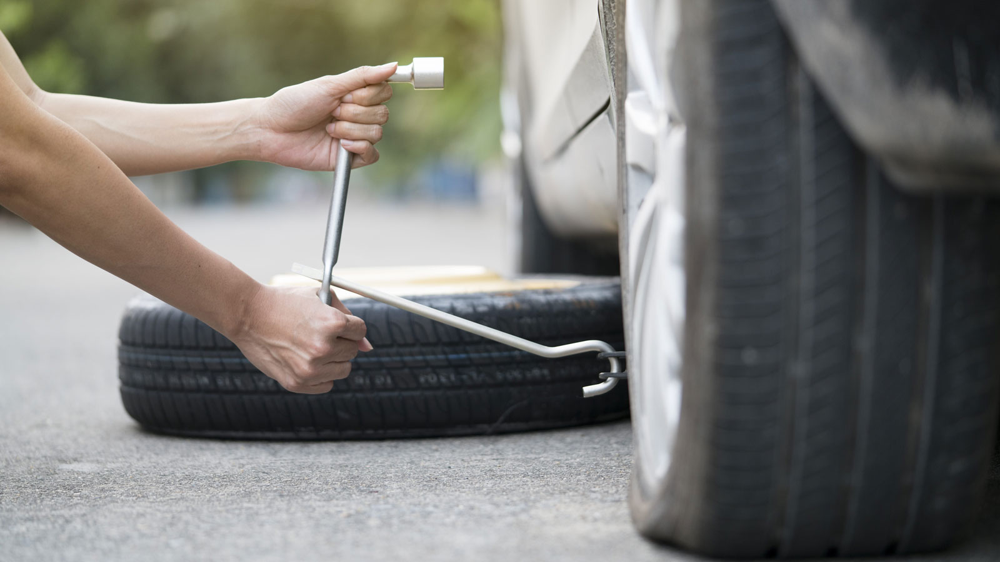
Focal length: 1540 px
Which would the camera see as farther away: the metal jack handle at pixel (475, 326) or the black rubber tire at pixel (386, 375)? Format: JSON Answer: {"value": "black rubber tire"}
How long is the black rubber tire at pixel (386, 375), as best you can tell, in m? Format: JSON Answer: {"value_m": 0.57}
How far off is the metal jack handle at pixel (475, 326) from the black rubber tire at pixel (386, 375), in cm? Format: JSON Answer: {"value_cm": 29}
